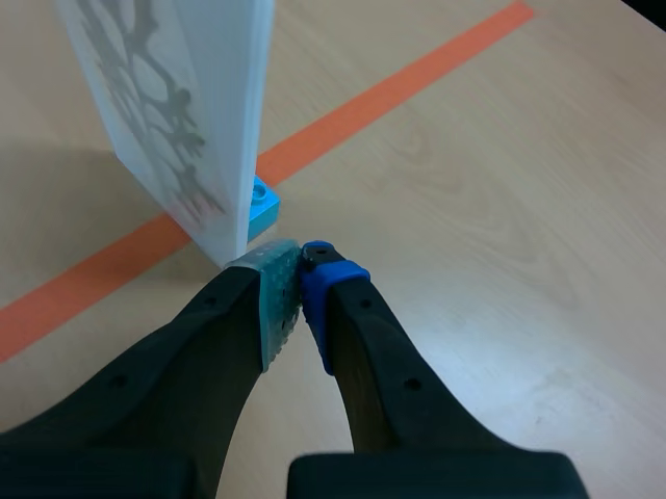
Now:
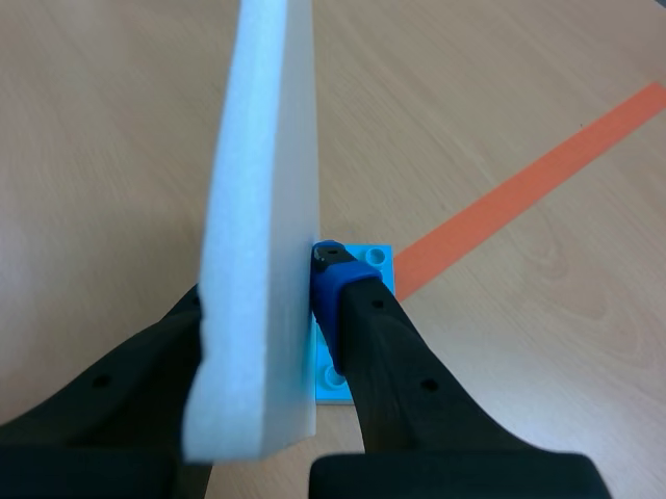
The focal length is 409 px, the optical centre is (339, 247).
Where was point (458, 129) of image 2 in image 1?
[332, 43]
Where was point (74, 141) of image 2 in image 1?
out of view
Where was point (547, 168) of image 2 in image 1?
[416, 73]
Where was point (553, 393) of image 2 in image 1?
[413, 254]
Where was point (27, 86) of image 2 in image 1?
out of view
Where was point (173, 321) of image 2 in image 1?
on the gripper
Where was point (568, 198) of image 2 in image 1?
[434, 96]
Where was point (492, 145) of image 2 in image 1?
[364, 55]
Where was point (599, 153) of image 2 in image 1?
[465, 59]
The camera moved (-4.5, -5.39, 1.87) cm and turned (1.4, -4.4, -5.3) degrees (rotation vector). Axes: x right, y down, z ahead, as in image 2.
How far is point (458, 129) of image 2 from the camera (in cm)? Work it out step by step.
Match in image 1: (332, 43)
Lens distortion: small
Without the rotation = (332, 43) rotated by (-1.4, 4.4, 5.3) degrees = (382, 56)
Parallax in x = 382 - 458 = -76 px
Pixels from centre = 382 - 339 = 43 px
Depth = (focal length × move right - pixels from centre × move ahead) / parallax = (409 × (-4.5) - 43 × 1.87) / (-76) = (-1840.5 - 80.41) / (-76) = -1920.91 / (-76) = 25.3 cm
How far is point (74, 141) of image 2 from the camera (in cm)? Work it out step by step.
Match in image 1: out of view, so can't triangulate
Depth ≈ 21.2 cm
